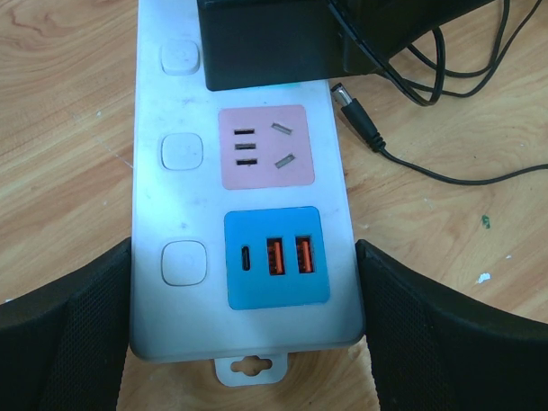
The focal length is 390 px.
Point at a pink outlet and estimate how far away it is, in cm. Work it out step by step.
Position in the image: (267, 161)
Endpoints: (220, 149), (310, 145)
Size in pixels = sqrt((310 - 220)**2 + (149 - 145)**2) = 90 px
Actual size ~ 3.4 cm
Depth = focal length * actual size / size in pixels = 390 * 3.4 / 90 = 14.7 cm
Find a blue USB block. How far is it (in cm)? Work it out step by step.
Position in the image: (256, 228)
Endpoints: (226, 261), (325, 255)
Size in pixels = sqrt((325 - 226)**2 + (261 - 255)**2) = 99 px
Actual size ~ 3.4 cm
Depth = focal length * actual size / size in pixels = 390 * 3.4 / 99 = 13.4 cm
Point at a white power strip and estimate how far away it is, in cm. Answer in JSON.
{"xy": [246, 291], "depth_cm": 12.8}
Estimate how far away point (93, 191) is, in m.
0.169
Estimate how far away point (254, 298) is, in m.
0.127
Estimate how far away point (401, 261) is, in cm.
16.4
